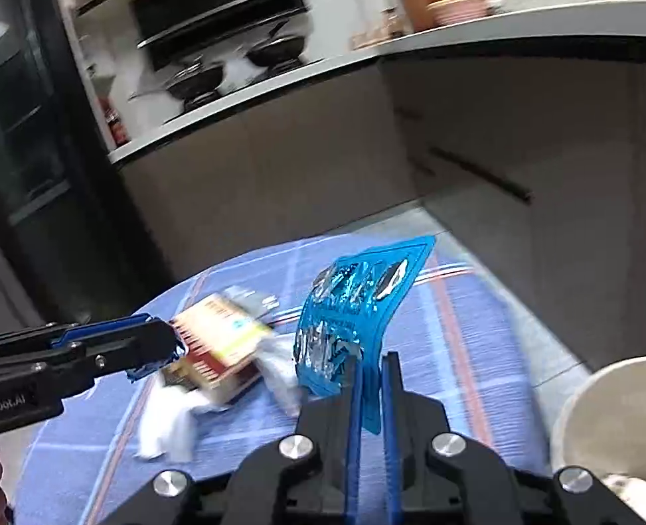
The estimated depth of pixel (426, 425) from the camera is 8.7 centimeters.
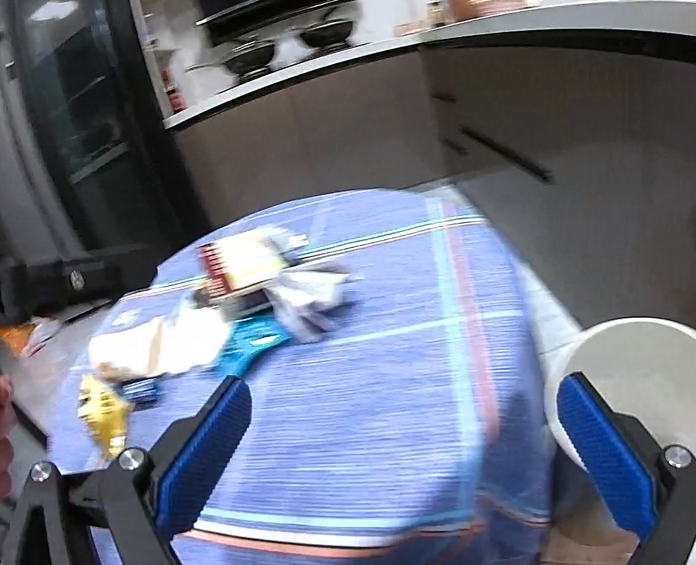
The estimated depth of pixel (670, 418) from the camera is 30.8 centimeters.
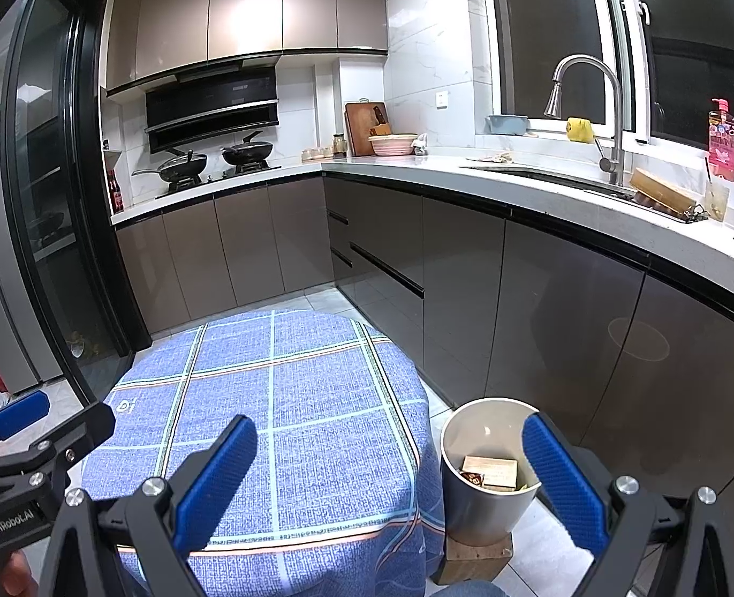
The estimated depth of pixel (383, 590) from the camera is 34.0 centimeters.
